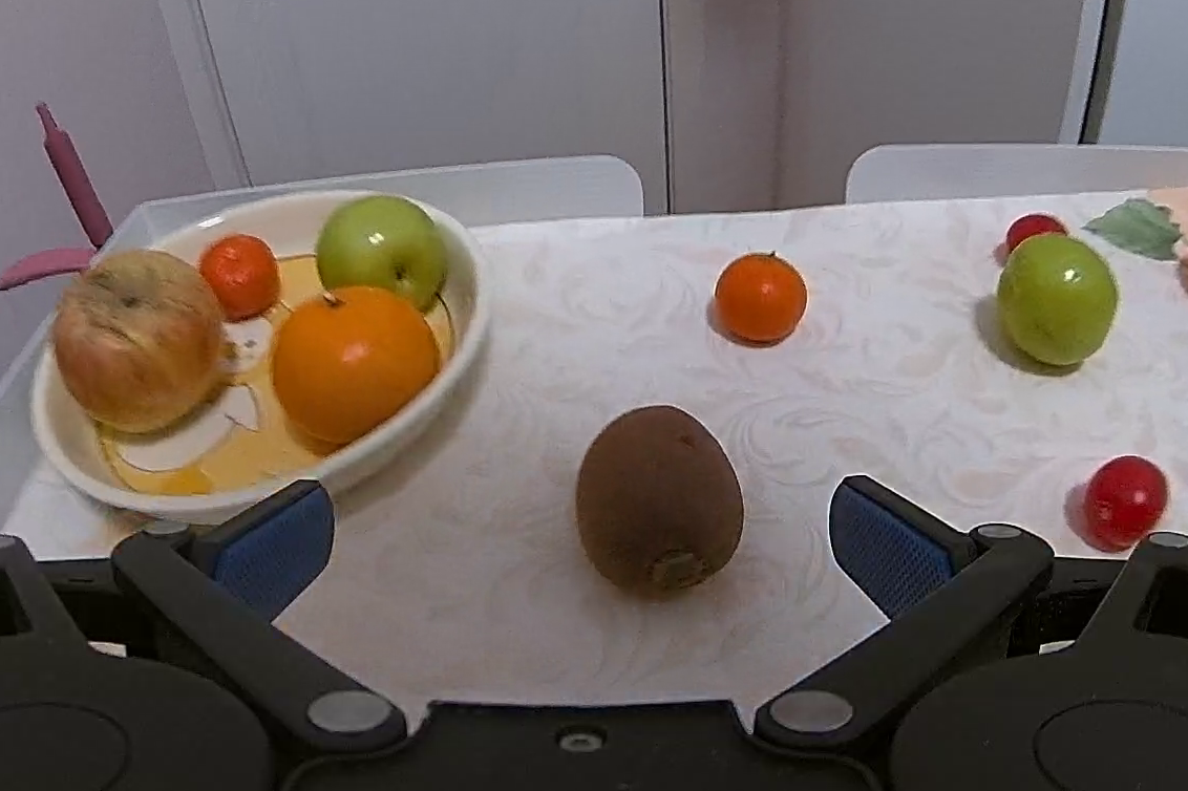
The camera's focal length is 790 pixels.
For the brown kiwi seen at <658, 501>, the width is 5 cm.
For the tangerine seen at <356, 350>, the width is 6 cm.
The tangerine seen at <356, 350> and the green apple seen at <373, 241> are 7 cm apart.
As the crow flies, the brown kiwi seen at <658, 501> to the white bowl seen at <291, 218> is 25 cm.
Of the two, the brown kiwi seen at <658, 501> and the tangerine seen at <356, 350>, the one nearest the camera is the brown kiwi.
